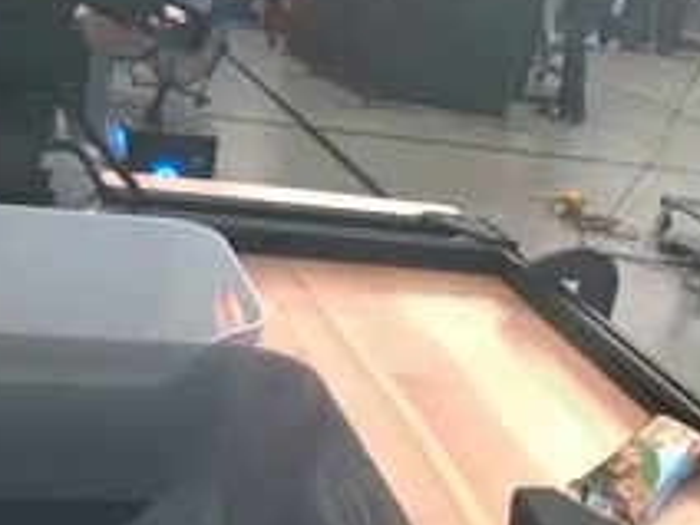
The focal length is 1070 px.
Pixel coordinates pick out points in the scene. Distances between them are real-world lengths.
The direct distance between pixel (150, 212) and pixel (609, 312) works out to 33.8cm.
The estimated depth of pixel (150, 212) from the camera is 75.1cm.
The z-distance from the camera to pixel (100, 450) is 39.6cm.
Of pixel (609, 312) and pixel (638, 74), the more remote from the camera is pixel (638, 74).
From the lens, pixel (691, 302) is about 403.7cm away.
